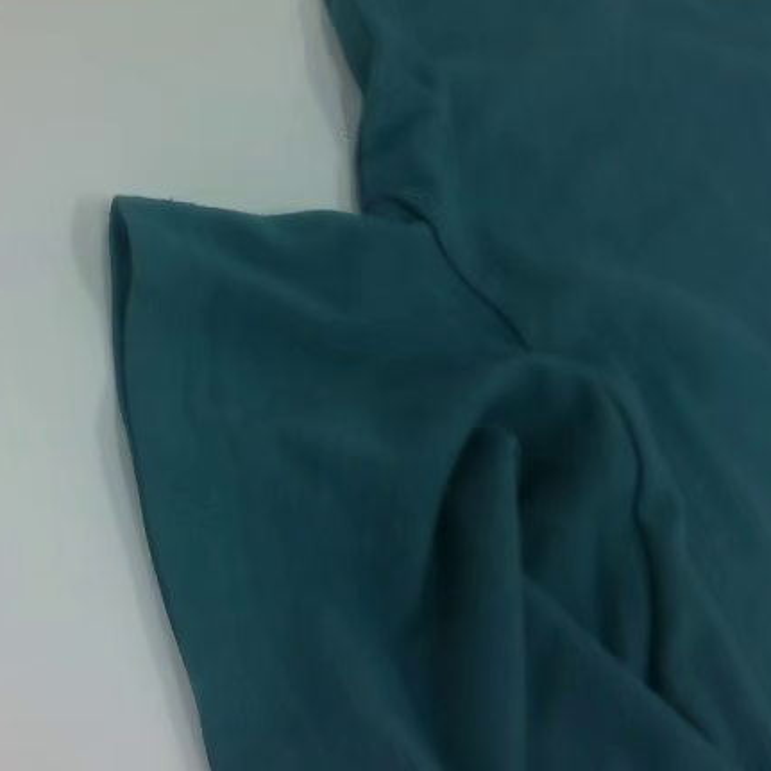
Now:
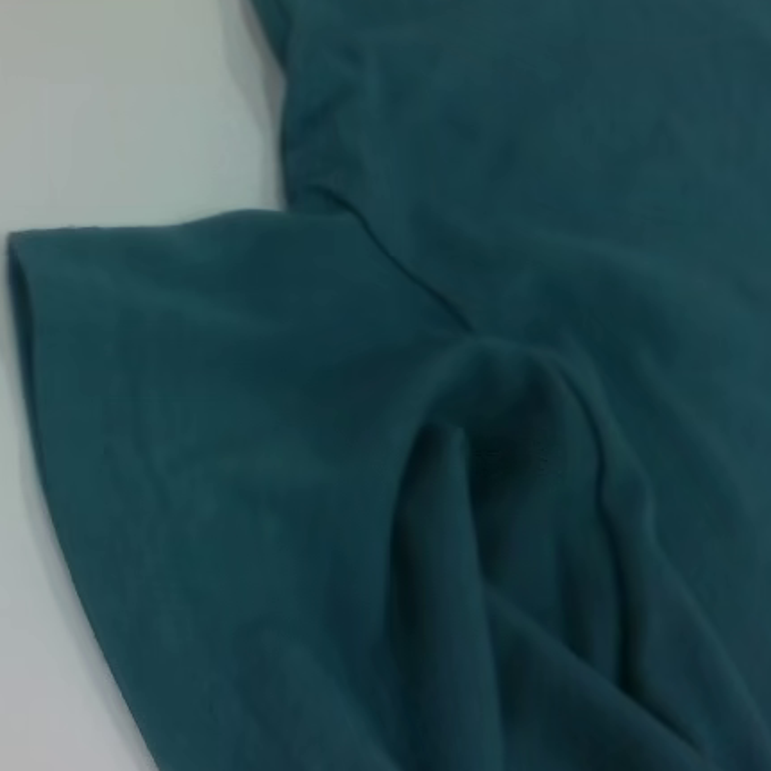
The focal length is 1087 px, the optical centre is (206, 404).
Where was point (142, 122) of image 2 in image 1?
[231, 116]
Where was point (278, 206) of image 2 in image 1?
[353, 210]
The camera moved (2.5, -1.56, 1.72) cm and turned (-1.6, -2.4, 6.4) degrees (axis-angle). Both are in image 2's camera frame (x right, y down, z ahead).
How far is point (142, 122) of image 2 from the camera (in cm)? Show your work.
In image 1: (231, 116)
Lens distortion: small
Corrected for the turn = (231, 116) rotated by (1.6, 2.4, -6.4) degrees = (243, 79)
Shift in x = 243 - 142 = 101 px
Pixels from centre = 243 - 206 = 37 px
Depth = (focal length * move right - pixels from centre * move ahead) / shift = (1087 * 2.5 - 37 * 1.72) / 101 = (2717.5 - 63.64) / 101 = 2653.86 / 101 = 26.3 cm
